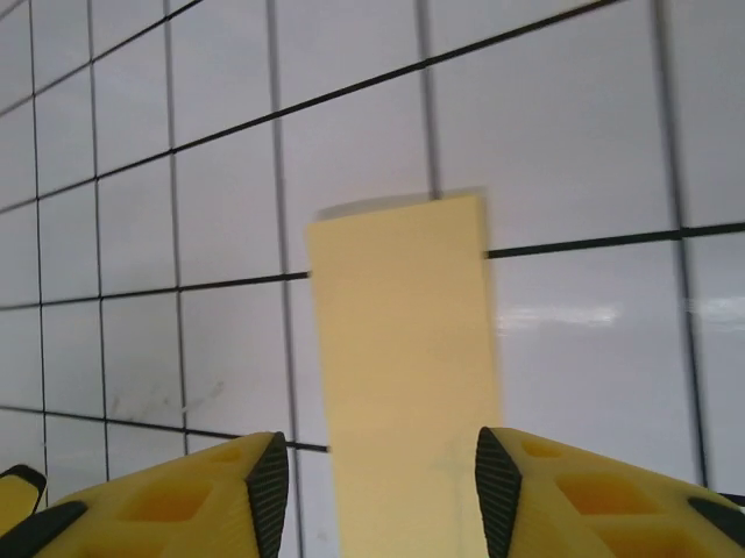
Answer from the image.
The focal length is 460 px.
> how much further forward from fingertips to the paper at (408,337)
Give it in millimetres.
130
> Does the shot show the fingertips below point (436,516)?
no
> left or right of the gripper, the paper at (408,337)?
right
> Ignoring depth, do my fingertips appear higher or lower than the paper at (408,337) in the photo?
lower
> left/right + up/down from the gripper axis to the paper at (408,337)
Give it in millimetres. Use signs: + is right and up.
(16, -57)
